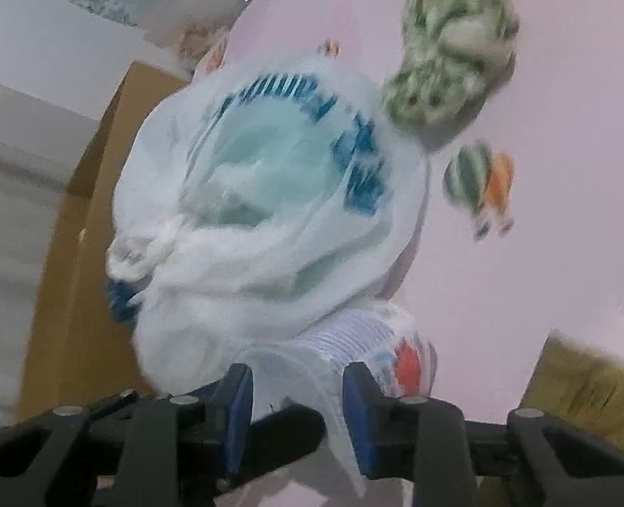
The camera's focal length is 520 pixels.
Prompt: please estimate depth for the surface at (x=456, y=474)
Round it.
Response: Approximately 0.07 m

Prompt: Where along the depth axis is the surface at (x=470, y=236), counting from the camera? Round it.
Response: Approximately 0.22 m

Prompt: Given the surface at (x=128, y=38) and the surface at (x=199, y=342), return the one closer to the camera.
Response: The surface at (x=199, y=342)

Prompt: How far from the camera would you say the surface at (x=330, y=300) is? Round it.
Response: Approximately 0.24 m

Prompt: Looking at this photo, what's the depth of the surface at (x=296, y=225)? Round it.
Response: Approximately 0.24 m

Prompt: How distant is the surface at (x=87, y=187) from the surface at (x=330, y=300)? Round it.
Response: Approximately 0.52 m

